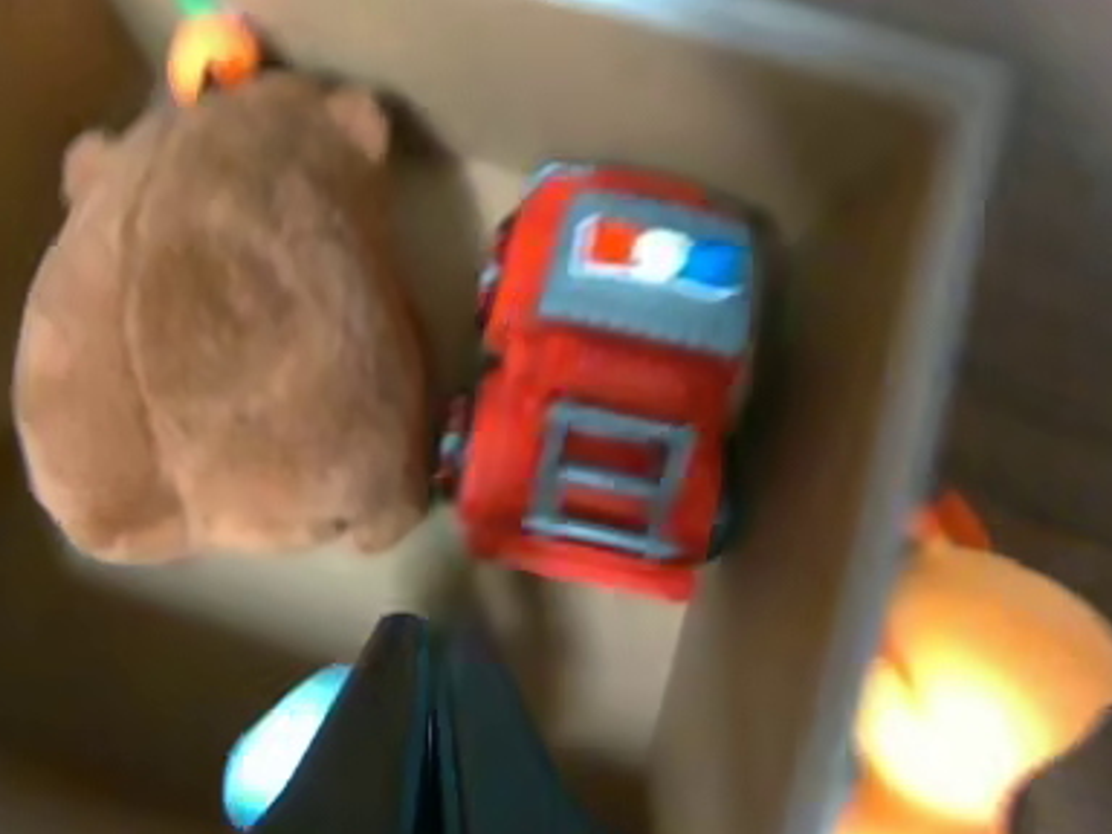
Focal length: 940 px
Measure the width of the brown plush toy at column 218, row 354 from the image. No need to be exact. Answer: Best guess: 0.07 m.
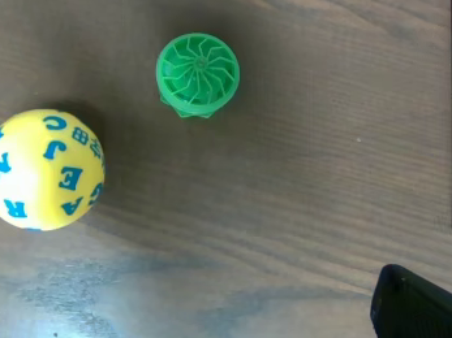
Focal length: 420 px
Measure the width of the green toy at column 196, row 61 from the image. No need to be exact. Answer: Best guess: 0.05 m.
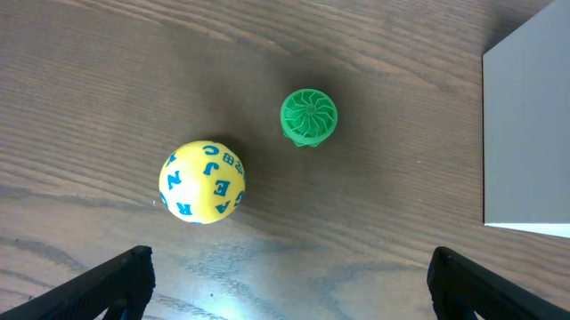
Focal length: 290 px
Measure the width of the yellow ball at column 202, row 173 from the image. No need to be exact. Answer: Best guess: 0.06 m.
